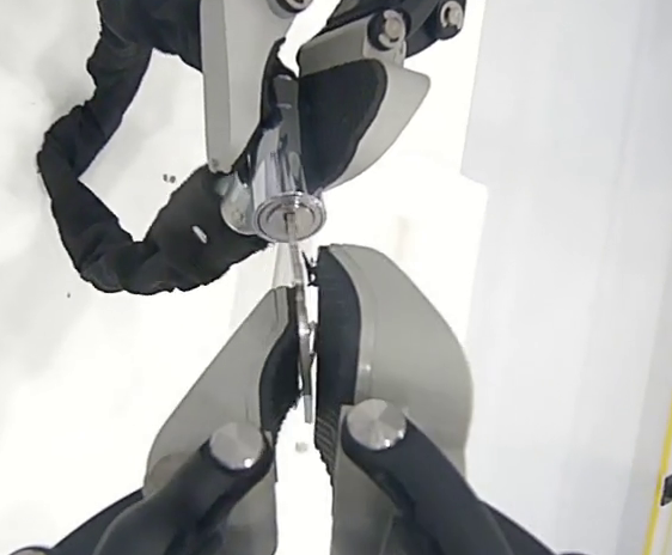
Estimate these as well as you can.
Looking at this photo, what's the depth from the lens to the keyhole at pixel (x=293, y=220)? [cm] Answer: I'd say 15.6cm.
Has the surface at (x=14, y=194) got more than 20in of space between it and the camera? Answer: no
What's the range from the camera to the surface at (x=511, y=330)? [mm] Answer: The surface at (x=511, y=330) sits about 1651mm away.
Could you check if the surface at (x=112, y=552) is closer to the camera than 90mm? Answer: yes
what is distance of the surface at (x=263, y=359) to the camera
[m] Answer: It's 0.105m away.
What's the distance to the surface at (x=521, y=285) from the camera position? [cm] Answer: I'd say 164.6cm.
